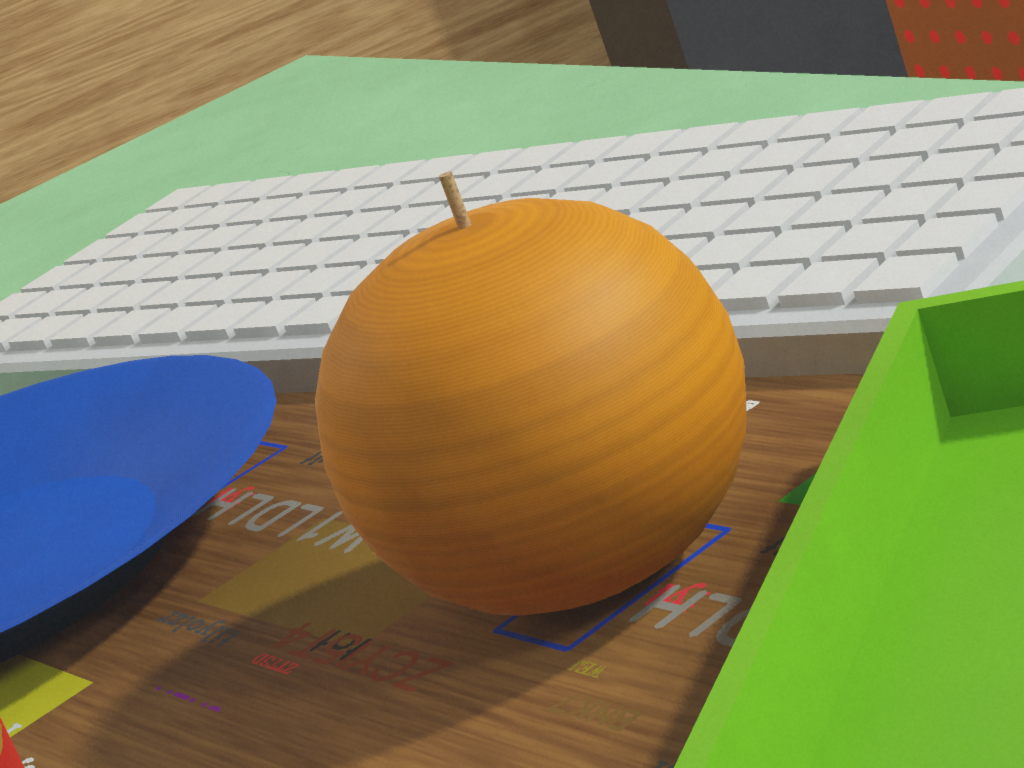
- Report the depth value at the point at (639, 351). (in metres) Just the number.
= 0.402
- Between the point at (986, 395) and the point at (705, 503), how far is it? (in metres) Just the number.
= 0.064
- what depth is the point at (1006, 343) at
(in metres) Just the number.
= 0.439
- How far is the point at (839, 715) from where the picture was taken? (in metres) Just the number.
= 0.367
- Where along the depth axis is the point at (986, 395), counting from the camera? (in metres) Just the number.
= 0.446
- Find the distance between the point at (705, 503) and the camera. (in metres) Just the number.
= 0.419
